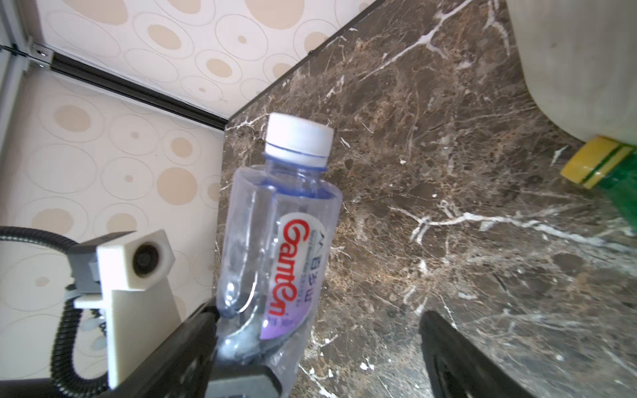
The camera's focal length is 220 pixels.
If the picture were reflected across its vertical centre line, is the yellow cap at (582,174) then to the left or right of the white cap at (297,138)?
a) right
b) left
b) left
Suppose someone nudged the yellow cap at (582,174) closer to the gripper. In the camera's view, would it shift left or right?
a) right
b) left
b) left
If the white cap at (297,138) were perfectly sharp in this shot, would any blur on the yellow cap at (582,174) come from it being behind the focus or in front of the focus?
a) behind the focus
b) in front of the focus
a) behind the focus
